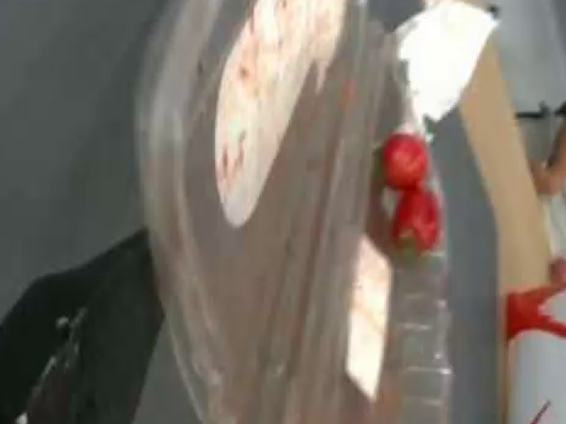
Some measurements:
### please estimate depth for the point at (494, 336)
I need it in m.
0.478 m.

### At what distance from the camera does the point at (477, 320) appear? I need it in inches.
17.5 in.

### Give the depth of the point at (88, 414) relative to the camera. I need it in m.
0.094 m.

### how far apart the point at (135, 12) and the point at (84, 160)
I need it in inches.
1.8 in.

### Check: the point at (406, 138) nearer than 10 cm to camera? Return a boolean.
False

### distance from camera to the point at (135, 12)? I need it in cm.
19.1 cm.

